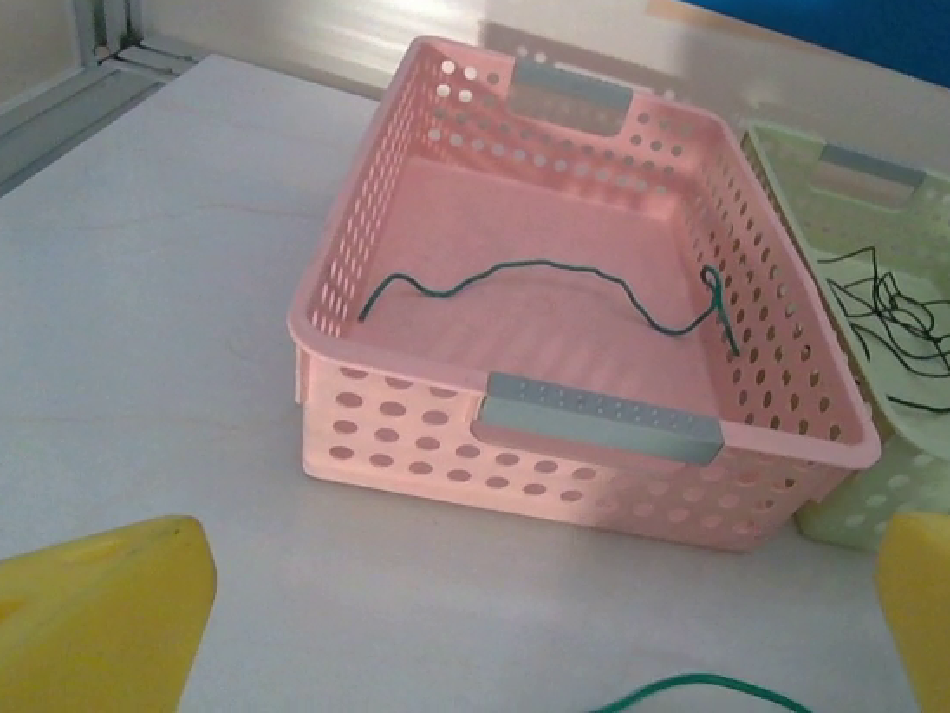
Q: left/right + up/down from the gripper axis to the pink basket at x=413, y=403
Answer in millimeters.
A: In gripper coordinates, pointing the fingers straight at the pink basket at x=413, y=403 calls for a shift of 42mm to the left and 58mm down.
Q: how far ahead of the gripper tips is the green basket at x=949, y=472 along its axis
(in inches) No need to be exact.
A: Roughly 5in.
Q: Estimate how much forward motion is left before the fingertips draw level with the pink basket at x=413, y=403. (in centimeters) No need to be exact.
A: Roughly 12cm.
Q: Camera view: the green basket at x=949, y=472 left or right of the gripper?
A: Right, no doubt.
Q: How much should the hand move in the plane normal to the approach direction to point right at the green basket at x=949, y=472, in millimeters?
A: Move the gripper 154mm to the right and 98mm down.
